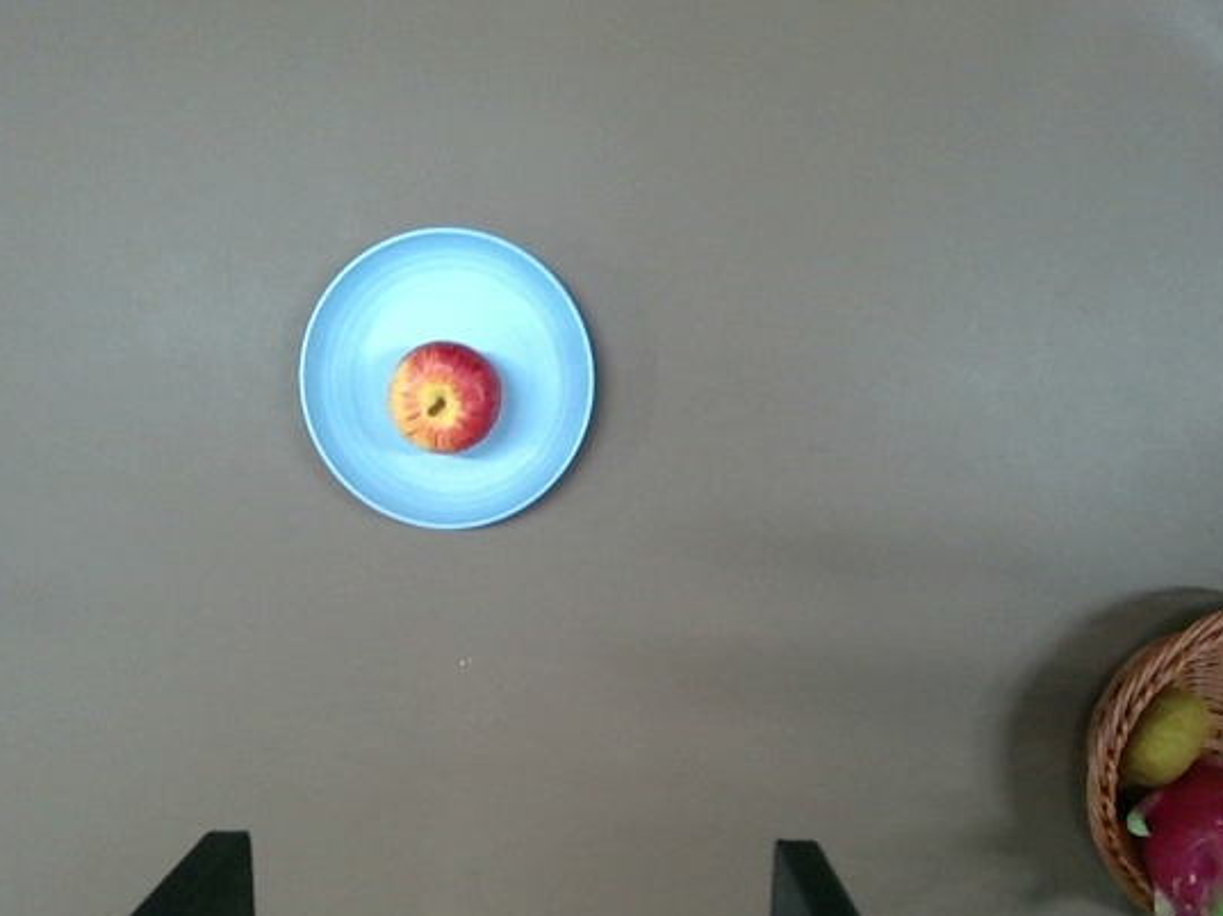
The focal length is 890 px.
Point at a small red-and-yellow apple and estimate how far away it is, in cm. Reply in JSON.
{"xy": [442, 399], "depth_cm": 55.4}
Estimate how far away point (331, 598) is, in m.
0.644
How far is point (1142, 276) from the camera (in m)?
0.595
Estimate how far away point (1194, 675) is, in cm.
62.3
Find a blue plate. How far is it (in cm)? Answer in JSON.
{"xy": [463, 285], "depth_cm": 59.9}
